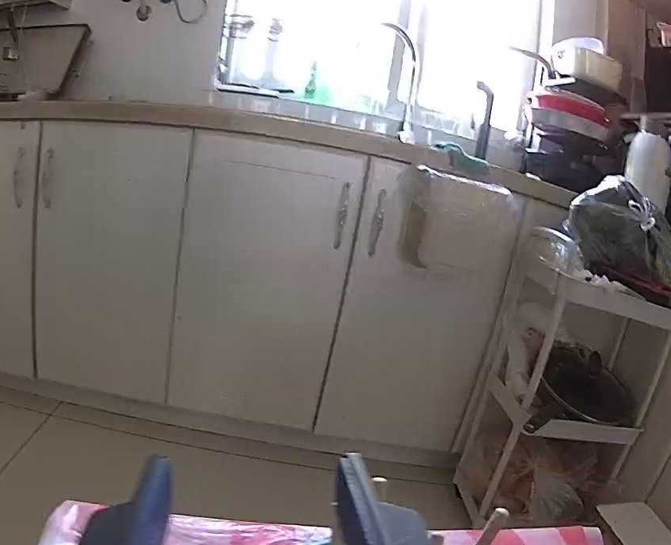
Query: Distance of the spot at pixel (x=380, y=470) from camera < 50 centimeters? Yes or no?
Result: No
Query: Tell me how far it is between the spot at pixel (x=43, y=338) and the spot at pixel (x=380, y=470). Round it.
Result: Approx. 92 centimeters
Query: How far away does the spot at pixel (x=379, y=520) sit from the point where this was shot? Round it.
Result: Approx. 9 centimeters
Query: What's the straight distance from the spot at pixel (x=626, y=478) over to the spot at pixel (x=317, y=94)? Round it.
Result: Approx. 141 centimeters
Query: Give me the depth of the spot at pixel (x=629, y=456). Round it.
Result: Approx. 96 centimeters
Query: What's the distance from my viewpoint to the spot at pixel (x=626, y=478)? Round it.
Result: Approx. 94 centimeters
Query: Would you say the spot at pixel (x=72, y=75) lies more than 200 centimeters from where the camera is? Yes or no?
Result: No
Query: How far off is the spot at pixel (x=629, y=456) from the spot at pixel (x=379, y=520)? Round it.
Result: Approx. 117 centimeters
